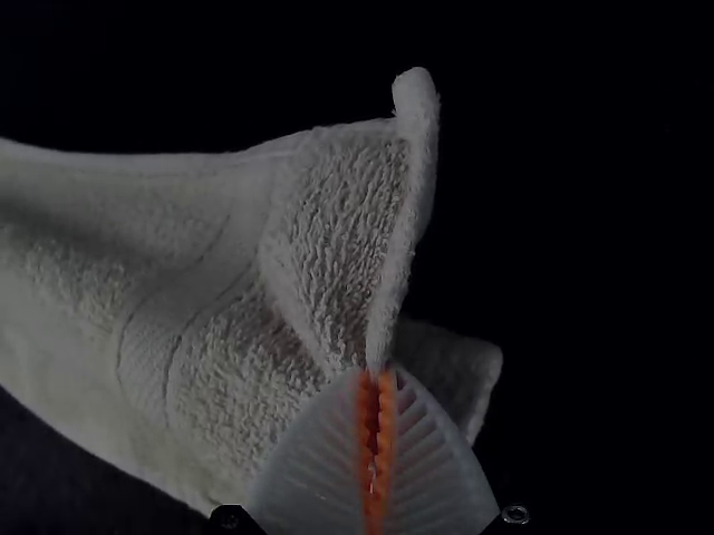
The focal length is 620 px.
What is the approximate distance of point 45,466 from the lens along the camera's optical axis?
0.276 m

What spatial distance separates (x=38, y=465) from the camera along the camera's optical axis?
27.9 centimetres

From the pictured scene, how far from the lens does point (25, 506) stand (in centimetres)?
28.5

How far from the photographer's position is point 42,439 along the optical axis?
10.91 inches

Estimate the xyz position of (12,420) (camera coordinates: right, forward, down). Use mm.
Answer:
(-203, 291, 82)

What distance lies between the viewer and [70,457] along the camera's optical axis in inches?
10.46

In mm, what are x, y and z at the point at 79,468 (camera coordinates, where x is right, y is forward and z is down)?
(-142, 262, 95)

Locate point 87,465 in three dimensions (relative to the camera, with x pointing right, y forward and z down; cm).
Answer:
(-13.5, 25.9, 9.1)

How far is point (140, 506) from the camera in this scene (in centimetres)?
24.2

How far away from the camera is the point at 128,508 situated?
24.5cm

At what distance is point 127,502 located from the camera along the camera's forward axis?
246 millimetres

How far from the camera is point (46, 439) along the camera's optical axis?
0.275 meters
